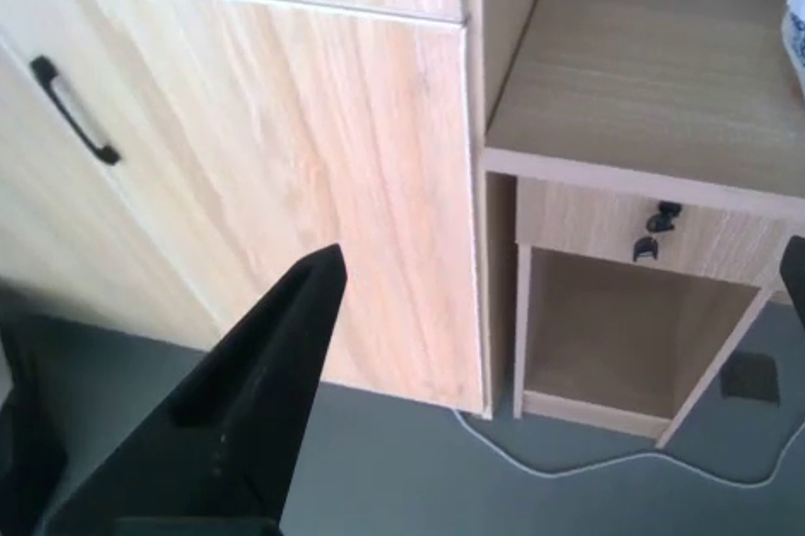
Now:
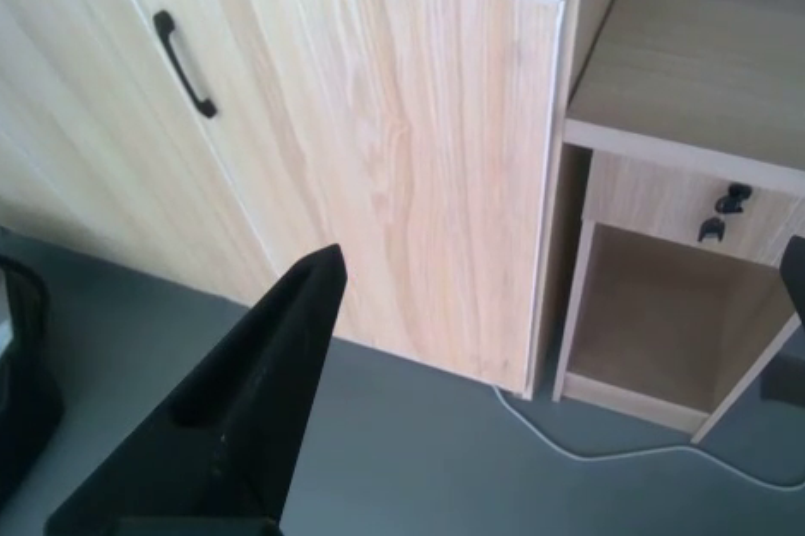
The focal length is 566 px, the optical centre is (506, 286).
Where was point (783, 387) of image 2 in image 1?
[741, 382]
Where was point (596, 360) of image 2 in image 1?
[553, 377]
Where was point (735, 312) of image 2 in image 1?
[687, 315]
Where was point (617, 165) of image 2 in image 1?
[544, 190]
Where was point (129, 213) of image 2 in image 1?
[45, 264]
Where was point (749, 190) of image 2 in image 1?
[678, 208]
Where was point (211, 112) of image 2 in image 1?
[113, 158]
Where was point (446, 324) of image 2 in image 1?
[394, 354]
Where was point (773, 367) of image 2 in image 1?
[728, 367]
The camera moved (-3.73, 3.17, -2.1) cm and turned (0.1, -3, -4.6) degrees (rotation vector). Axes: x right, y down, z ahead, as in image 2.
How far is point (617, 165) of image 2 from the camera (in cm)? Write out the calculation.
Same point in image 1: (544, 190)
Lens distortion: small
With the camera's turn undone = (544, 190) rotated by (-0.1, 3, 4.6) degrees = (581, 195)
Disparity in x = 581 − 617 = -36 px
Pixels from centre = 581 − 506 = 75 px
Depth = (focal length × move right − pixels from centre × move ahead) ÷ disparity = (566 × (-3.73) − 75 × (-2.1)) ÷ (-36) = (-2111.18 − (-157.5)) ÷ (-36) = -1953.68 ÷ (-36) = 54.3 cm
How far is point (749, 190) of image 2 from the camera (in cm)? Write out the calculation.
Same point in image 1: (678, 208)
Lens distortion: small
With the camera's turn undone = (678, 208) rotated by (-0.1, 3, 4.6) degrees = (717, 223)
Disparity in y = 223 − 190 = 33 px
Pixels from centre = 223 − 286 = -63 px
Depth = (focal length × move down − pixels from centre × move ahead) ÷ disparity = (566 × 3.17 − (-63) × (-2.1)) ÷ 33 = (1794.22 − 132.3) ÷ 33 = 1661.92 ÷ 33 = 50.4 cm
